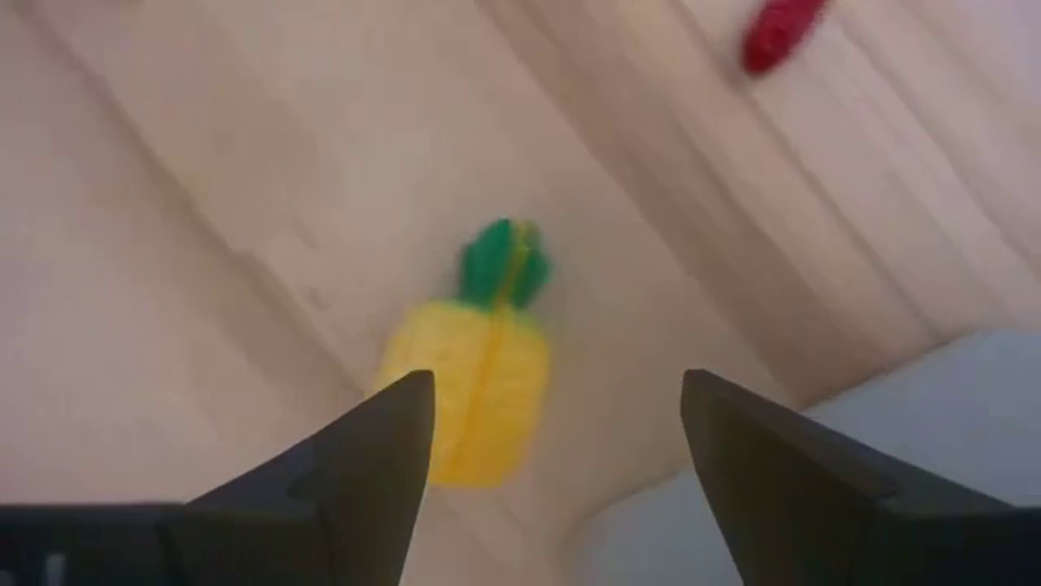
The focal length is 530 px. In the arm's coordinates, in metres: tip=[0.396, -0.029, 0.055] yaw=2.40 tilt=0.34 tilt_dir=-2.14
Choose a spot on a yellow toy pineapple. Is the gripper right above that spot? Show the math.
Yellow toy pineapple: at (472, 383)
Going straight down, the gripper lands at: (560, 346)
Offset right in the image: about -0.024 m
Offset up in the image: about -0.005 m
Image right, in the arm's axes = (cos(yaw), sin(yaw)) = (cos(2.40), sin(2.40)) = (-0.737, 0.675)
Image up, in the arm's axes = (-sin(yaw), cos(yaw)) = (-0.675, -0.737)
Move = offset right * image right + offset up * image up = -0.024 * (-0.737, 0.675) + (-0.005) * (-0.675, -0.737) = (0.021, -0.013) m
Goal = tip + move = (0.396, -0.029) + (0.021, -0.013) = (0.417, -0.042) m
Length of the move = sqrt(0.021^2 + (-0.013)^2) = 0.025 m
Lined up (within 0.02 m)? 0.025 >= 0.02, so no
